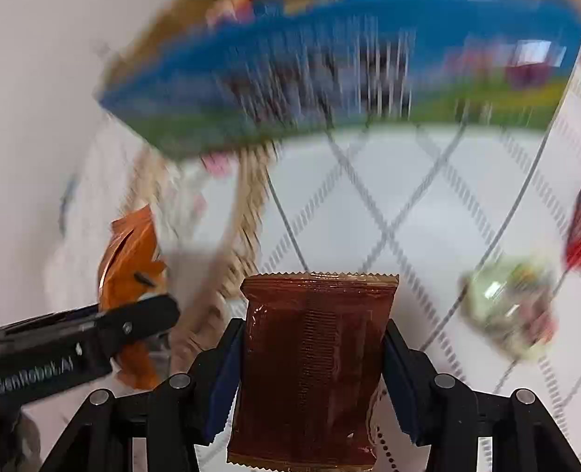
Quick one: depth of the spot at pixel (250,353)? 0.101 meters
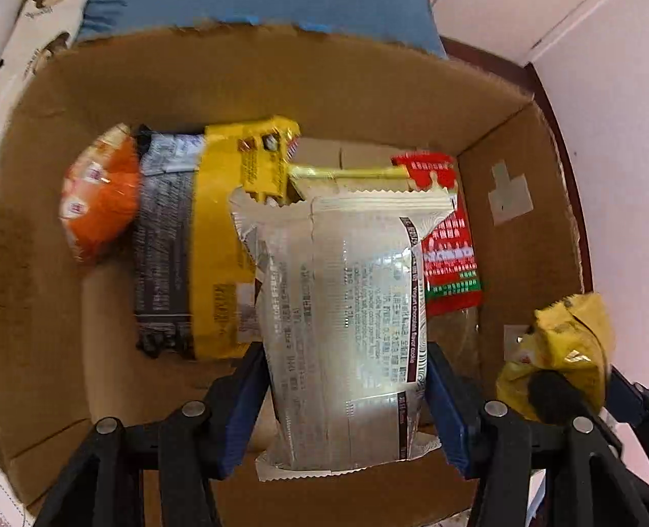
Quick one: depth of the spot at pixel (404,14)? 0.693 meters
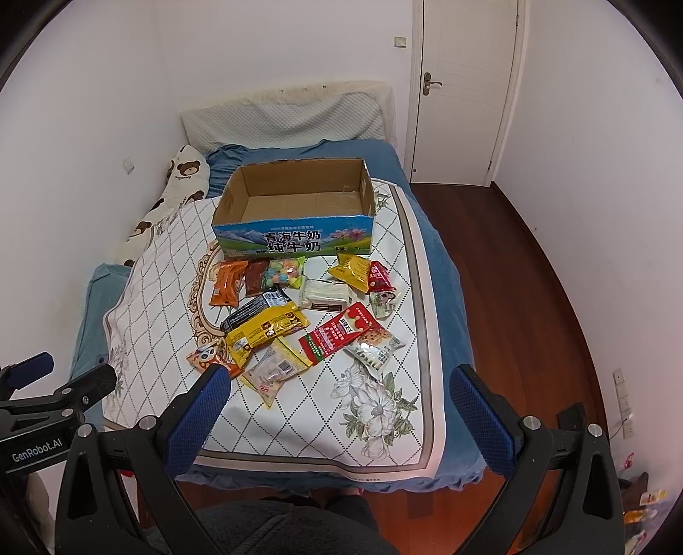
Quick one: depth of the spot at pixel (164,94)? 1.008 meters
